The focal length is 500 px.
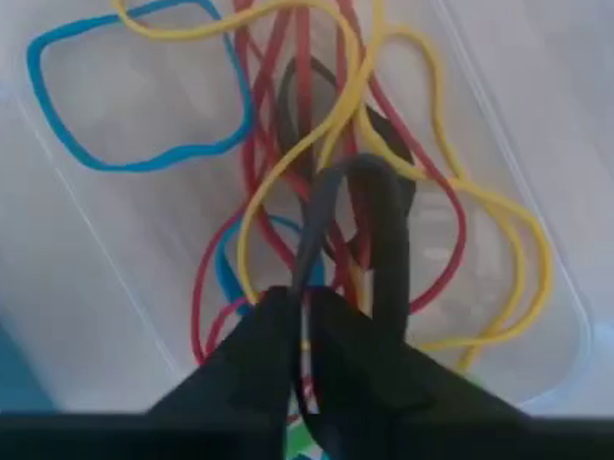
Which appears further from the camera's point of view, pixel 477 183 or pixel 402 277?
pixel 477 183

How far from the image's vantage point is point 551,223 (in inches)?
5.82

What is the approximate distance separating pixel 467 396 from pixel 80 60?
0.421 ft

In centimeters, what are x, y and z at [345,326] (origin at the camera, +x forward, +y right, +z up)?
(8.1, 0.6, -1.5)

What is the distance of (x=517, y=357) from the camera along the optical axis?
0.510 ft

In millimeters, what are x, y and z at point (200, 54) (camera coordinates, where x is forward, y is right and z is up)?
(134, -29, 48)

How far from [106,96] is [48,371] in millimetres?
90

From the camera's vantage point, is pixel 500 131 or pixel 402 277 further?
pixel 500 131

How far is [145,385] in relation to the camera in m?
0.156

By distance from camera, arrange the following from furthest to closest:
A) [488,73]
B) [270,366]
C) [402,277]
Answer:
[488,73]
[402,277]
[270,366]

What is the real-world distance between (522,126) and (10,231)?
0.497 ft

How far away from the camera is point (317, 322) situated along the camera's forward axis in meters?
0.086

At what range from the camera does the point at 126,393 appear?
15.6 cm

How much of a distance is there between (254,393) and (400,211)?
71mm

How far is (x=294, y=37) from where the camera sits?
13.1 centimetres

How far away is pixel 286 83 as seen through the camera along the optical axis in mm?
133

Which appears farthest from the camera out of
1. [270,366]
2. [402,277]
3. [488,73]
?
[488,73]

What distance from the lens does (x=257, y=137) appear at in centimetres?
13.7

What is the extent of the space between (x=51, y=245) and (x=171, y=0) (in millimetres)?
80

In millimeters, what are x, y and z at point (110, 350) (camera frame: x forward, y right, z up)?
(153, -62, -38)

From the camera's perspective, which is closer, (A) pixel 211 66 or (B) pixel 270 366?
(B) pixel 270 366

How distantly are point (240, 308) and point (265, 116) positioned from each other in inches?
2.22

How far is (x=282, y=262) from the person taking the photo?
14.5 cm
